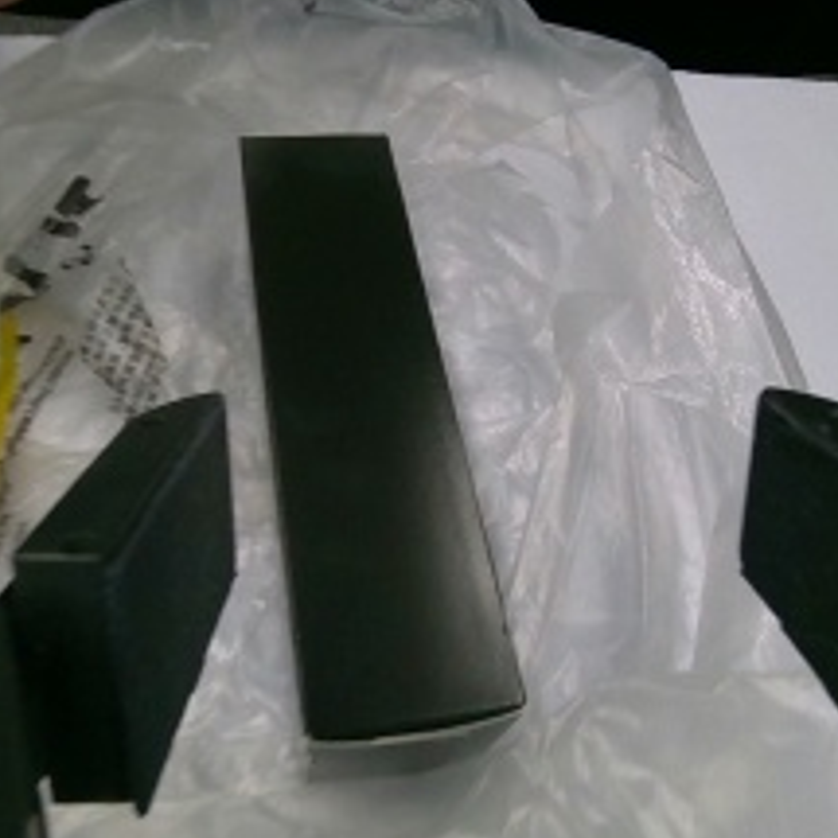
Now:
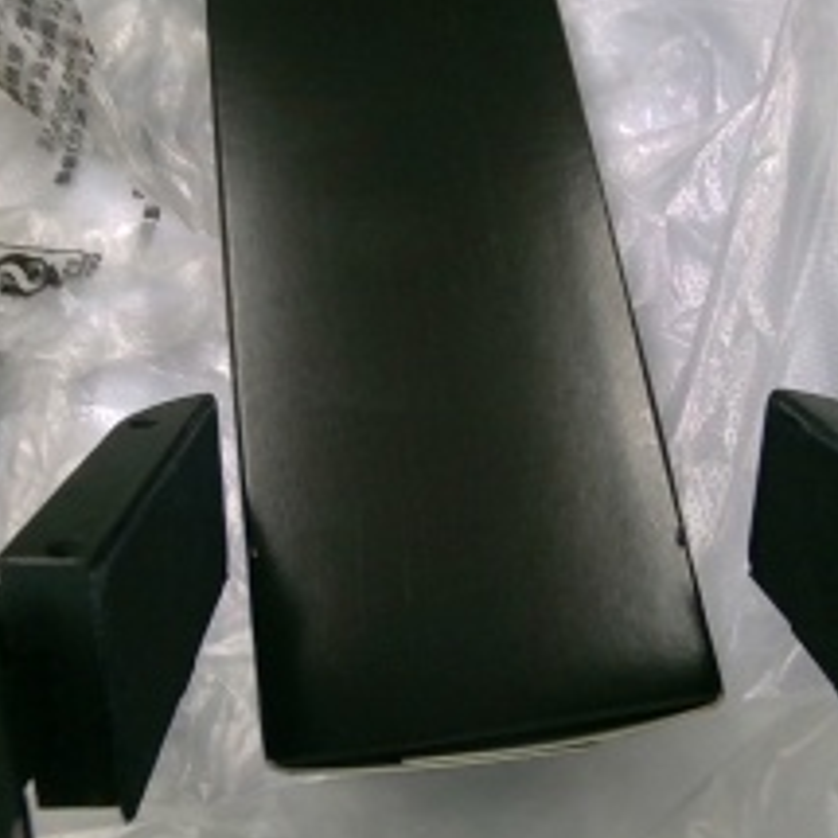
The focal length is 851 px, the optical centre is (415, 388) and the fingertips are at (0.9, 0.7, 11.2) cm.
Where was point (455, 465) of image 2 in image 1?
[395, 590]
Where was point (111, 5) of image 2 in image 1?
[168, 328]
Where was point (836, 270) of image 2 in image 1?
[599, 505]
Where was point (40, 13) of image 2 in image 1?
[135, 336]
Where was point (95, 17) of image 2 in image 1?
[163, 338]
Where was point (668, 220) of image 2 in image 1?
[506, 471]
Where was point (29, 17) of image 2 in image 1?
[127, 338]
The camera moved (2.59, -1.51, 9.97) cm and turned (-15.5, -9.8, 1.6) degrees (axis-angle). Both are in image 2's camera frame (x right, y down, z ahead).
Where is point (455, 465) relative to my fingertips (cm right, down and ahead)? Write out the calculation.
Match in image 1: (395, 590)
Lens distortion: small
Without the rotation = (395, 590) rotated by (15.5, 9.8, -1.6) degrees = (543, 355)
Parallax in y = 355 - 465 = -110 px
Pixels from centre = 355 - 388 = -33 px
Depth = (focal length * move down - pixels from centre * move ahead) / parallax = (851 * (-1.51) - (-33) * 9.97) / (-110) = (-1285.01 - (-329.01)) / (-110) = -956 / (-110) = 8.7 cm
Right of the camera = (x - centre x) * depth / focal length = (455 - 415) * 8.7 / 851 = 0.4 cm
Down from the camera = (y - centre y) * depth / focal length = (465 - 388) * 8.7 / 851 = 0.8 cm
Offset = (right, down, depth) - fingertips = (0.4, 0.8, 8.7) - (0.9, 0.7, 11.2) = (-0.5, 0.1, -2.5) cm
Between the fingers? yes
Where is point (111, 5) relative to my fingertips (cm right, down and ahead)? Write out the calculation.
Match in image 1: (168, 328)
Lens distortion: small
Without the rotation = (168, 328) rotated by (15.5, 9.8, -1.6) degrees = (306, 97)
Parallax in x = 306 - 111 = 195 px
Pixels from centre = 306 - 415 = -109 px
Depth = (focal length * move right - pixels from centre * move ahead) / parallax = (851 * 2.59 - (-109) * 9.97) / 195 = (2204.09 - (-1086.73)) / 195 = 3290.82 / 195 = 16.9 cm
Right of the camera = (x - centre x) * depth / focal length = (111 - 415) * 16.9 / 851 = -6.0 cm
Down from the camera = (y - centre y) * depth / focal length = (5 - 388) * 16.9 / 851 = -7.6 cm
Offset = (right, down, depth) - fingertips = (-6.0, -7.6, 16.9) - (0.9, 0.7, 11.2) = (-6.9, -8.3, 5.7) cm
Between the fingers? no
